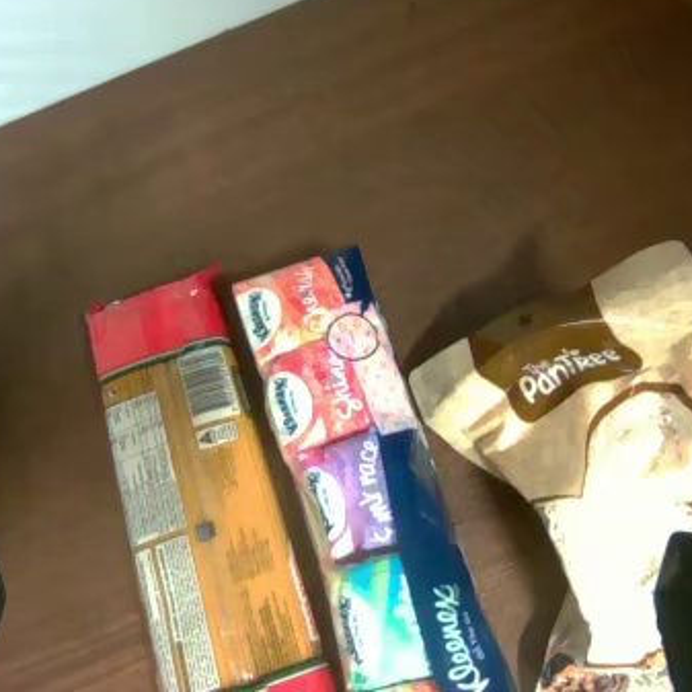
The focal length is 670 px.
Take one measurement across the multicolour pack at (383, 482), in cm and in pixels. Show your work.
True size ~ 6.3 cm
Endpoints: (306, 510), (432, 466)
Size in pixels = sqrt((432 - 306)**2 + (510 - 466)**2) = 133 px
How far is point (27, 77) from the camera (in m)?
0.509
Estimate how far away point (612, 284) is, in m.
0.315
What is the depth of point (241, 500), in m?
0.351
